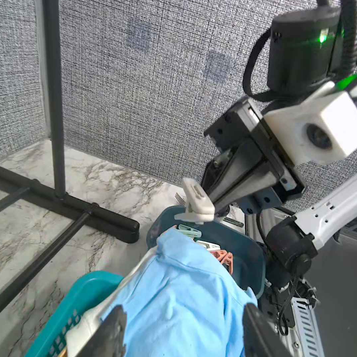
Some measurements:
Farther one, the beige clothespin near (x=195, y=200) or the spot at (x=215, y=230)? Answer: The spot at (x=215, y=230) lies farther out.
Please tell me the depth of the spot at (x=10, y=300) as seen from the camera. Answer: Maybe 33.3 cm.
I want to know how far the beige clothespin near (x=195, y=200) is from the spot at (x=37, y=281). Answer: approx 37.0 cm
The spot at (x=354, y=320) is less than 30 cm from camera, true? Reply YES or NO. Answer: NO
